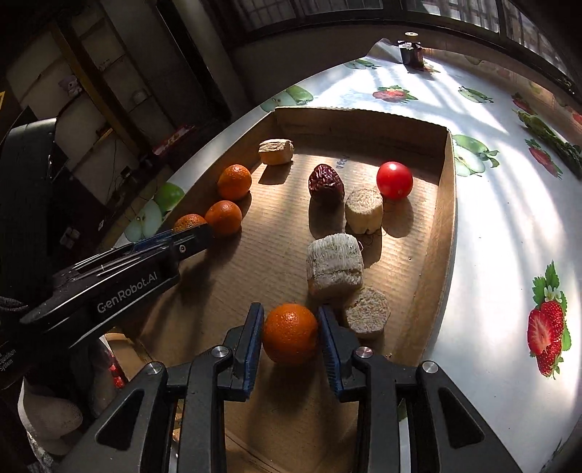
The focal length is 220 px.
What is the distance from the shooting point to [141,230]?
22.7 centimetres

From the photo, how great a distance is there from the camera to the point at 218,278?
6.74 inches

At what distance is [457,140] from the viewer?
0.586ft

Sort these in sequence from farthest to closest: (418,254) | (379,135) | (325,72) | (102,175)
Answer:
(102,175) → (325,72) → (379,135) → (418,254)

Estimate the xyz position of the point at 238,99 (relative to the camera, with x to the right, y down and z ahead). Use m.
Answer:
(-0.405, -1.258, 1.516)

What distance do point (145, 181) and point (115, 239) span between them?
0.486m

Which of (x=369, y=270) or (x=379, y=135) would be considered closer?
(x=369, y=270)

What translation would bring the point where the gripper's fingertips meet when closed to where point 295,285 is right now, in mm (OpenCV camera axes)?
(5, -14, 20)

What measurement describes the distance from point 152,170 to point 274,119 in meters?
1.517

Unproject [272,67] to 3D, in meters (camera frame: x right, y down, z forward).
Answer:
(-0.112, -1.388, 1.263)

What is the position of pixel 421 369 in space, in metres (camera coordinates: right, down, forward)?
(0.050, 0.044, 0.063)

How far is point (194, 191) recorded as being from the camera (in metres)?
0.194

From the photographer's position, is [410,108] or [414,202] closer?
[414,202]

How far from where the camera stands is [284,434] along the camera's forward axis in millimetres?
101

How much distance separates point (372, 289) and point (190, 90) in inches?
77.03

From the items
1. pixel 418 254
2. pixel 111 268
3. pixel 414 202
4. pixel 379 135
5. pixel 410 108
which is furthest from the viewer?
pixel 410 108

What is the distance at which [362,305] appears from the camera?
0.113 metres

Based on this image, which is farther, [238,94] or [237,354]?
[238,94]

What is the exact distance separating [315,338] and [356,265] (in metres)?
0.044

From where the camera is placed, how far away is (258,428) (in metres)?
0.106

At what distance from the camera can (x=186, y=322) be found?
15.9cm

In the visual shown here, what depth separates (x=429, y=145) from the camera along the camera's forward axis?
0.164m

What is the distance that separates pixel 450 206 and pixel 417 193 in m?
0.052

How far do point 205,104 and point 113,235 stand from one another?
1272 millimetres

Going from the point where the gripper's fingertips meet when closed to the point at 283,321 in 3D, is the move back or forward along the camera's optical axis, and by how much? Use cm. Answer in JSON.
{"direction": "back", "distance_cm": 2.7}

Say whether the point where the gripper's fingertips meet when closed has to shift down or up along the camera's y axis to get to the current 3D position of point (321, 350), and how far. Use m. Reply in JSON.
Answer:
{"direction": "down", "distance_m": 0.023}

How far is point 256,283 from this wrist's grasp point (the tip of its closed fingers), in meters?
0.040
